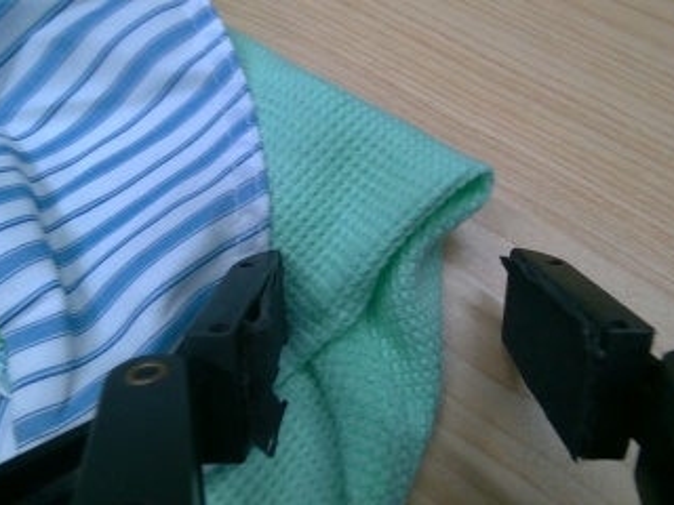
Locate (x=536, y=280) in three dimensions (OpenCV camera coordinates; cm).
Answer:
(3.4, 0.5, 7.7)

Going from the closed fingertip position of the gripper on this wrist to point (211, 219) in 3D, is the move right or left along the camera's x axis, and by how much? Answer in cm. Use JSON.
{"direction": "left", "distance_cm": 4.0}

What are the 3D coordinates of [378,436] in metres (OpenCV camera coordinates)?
(0.009, 0.039, 0.097)

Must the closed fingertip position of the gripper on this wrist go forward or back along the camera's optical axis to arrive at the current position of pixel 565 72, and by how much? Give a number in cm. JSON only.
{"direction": "forward", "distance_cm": 2.6}

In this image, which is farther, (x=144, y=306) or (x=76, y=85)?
(x=76, y=85)

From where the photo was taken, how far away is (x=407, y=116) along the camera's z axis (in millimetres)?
135

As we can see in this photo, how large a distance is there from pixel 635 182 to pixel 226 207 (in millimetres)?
108

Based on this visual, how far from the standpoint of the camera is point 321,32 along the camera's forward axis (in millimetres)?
150

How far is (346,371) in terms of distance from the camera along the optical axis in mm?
89

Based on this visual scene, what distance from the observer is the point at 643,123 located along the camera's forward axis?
0.423ft

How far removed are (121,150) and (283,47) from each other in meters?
0.066

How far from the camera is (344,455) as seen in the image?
0.098 metres

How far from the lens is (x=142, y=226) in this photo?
101 millimetres

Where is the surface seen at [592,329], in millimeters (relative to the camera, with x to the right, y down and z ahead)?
(36, 11, 63)

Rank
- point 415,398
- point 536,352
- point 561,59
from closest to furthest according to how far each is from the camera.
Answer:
point 536,352 < point 415,398 < point 561,59

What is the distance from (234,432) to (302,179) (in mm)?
53

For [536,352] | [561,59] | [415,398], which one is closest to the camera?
[536,352]

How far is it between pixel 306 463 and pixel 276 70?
0.295 ft

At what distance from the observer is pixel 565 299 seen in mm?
70

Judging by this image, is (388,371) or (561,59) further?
(561,59)

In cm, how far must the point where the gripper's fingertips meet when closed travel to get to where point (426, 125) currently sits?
5.0

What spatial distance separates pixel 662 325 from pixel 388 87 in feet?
0.321

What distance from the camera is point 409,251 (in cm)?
9.1

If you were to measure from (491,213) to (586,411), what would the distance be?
2.55 inches

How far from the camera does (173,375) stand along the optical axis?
0.061 m

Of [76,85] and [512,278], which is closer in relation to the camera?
[512,278]

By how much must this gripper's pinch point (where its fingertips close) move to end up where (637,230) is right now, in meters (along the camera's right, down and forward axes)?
(0.065, -0.012, 0.004)
